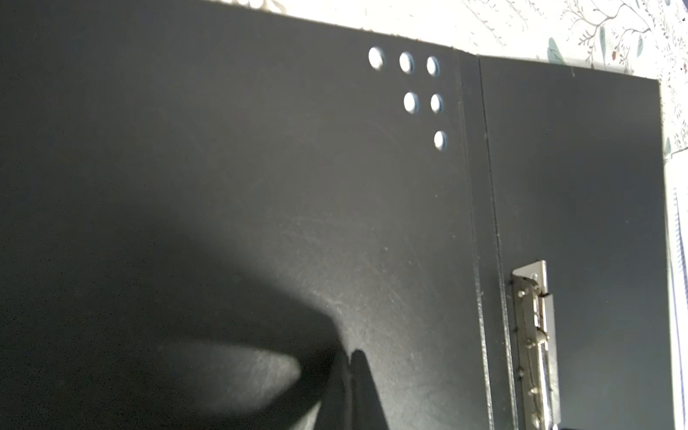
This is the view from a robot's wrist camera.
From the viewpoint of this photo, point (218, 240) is 8.0 cm away.
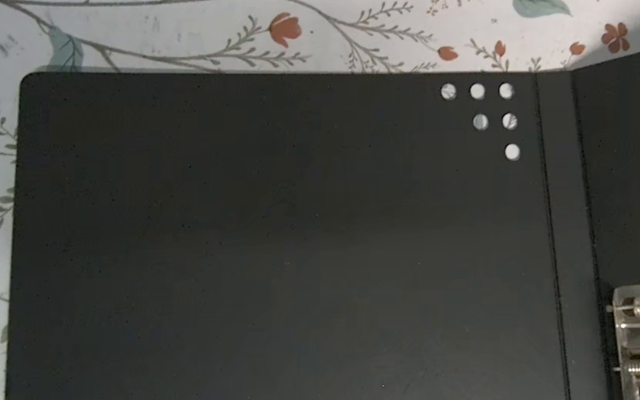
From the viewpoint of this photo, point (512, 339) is 22.7 cm away.
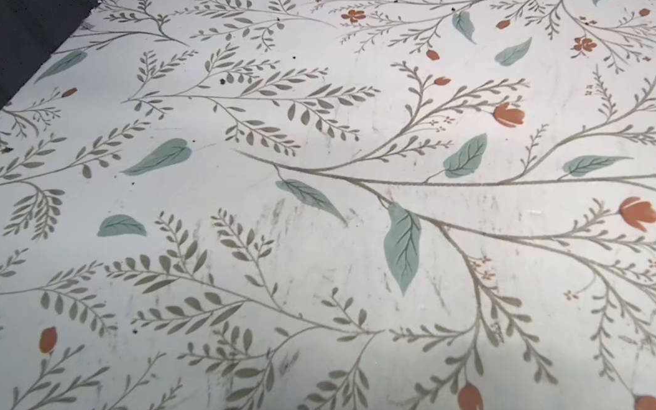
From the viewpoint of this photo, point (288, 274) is 17.2 cm away.
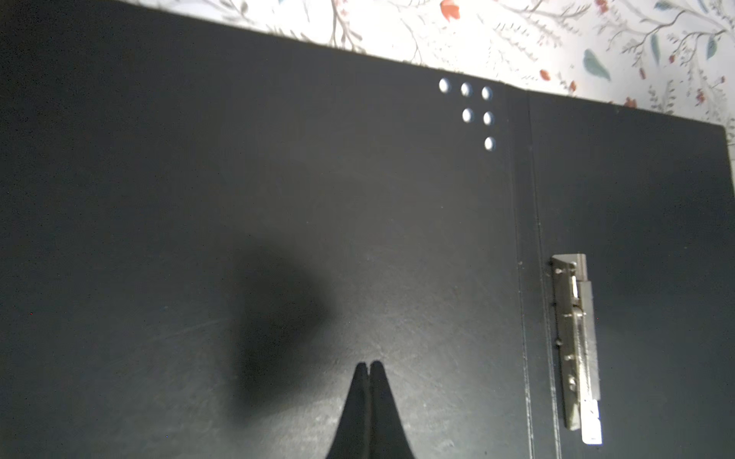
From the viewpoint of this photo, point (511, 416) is 14.7 cm away.
